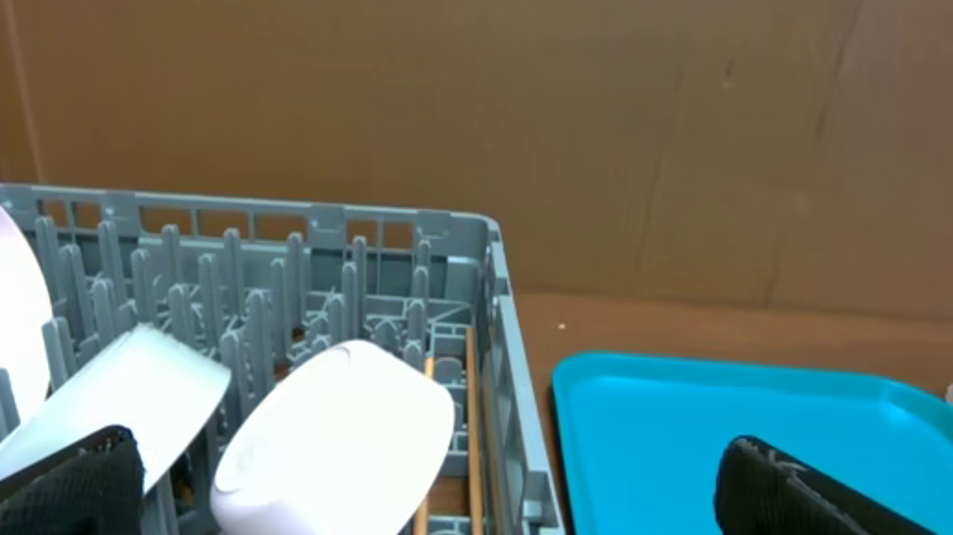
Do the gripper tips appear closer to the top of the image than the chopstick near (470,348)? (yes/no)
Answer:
No.
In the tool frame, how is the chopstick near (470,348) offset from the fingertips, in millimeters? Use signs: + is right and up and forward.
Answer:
[30, -212, 326]
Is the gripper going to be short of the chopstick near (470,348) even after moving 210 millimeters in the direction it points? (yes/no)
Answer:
Yes.
